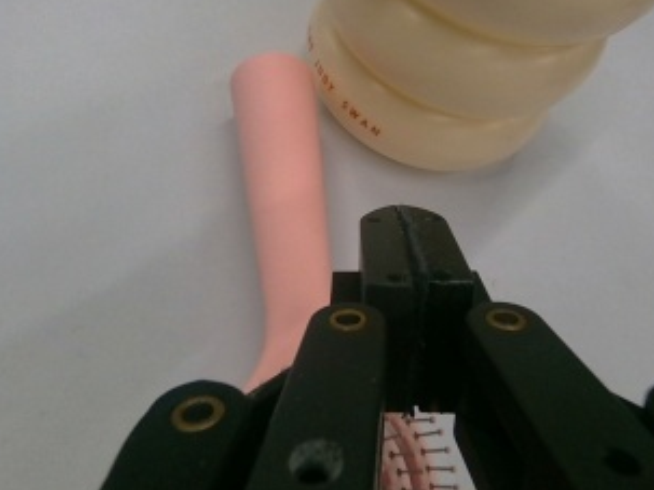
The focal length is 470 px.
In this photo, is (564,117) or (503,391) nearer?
(503,391)

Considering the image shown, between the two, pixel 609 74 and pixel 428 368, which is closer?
pixel 428 368

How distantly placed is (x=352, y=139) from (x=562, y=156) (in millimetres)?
98

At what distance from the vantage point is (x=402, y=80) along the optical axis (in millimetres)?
146

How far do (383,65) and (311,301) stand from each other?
0.250ft

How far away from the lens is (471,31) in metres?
0.127

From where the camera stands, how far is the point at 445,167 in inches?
6.92

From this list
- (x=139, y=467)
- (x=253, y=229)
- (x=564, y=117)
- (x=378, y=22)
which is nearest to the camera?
(x=139, y=467)

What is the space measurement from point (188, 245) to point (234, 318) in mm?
30

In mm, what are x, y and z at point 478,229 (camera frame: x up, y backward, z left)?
(6, -183, -60)

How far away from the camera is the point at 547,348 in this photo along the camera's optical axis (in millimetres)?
64

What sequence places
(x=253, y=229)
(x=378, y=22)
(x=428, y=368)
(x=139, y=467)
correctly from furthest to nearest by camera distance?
(x=253, y=229) > (x=378, y=22) > (x=428, y=368) > (x=139, y=467)

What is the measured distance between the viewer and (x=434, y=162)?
0.173 metres

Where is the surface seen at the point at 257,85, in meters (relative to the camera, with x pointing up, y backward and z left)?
(0.055, -0.161, 0.023)

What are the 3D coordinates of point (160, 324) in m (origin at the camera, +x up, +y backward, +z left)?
(-0.025, -0.148, 0.051)

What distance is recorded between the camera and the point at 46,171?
162mm

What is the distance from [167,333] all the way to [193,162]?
6.2 cm

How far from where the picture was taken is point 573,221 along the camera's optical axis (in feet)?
0.632

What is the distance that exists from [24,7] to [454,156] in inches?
6.97

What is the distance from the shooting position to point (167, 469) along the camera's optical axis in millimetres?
51

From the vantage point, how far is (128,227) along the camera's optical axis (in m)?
0.159

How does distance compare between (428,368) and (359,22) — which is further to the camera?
(359,22)

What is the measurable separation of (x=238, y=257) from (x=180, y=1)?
0.121 metres
